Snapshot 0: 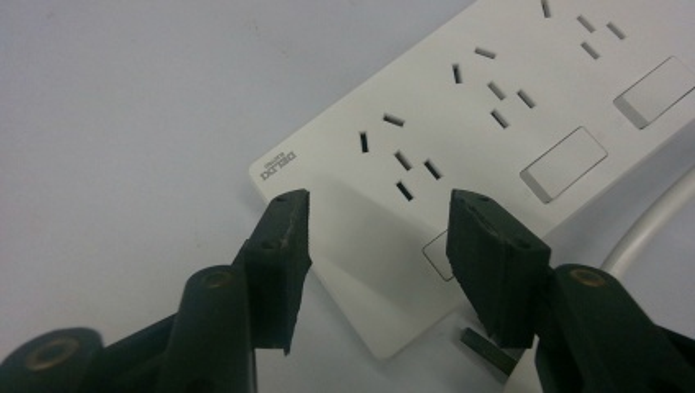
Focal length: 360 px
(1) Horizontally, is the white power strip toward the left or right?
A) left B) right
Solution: B)
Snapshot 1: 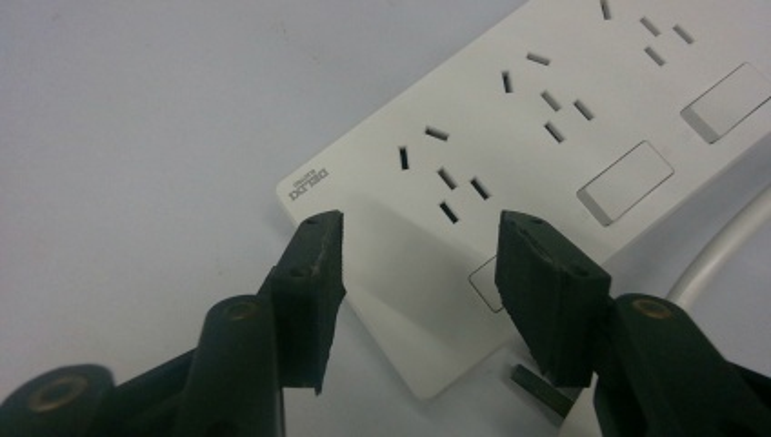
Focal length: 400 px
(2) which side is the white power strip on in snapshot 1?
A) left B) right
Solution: B)
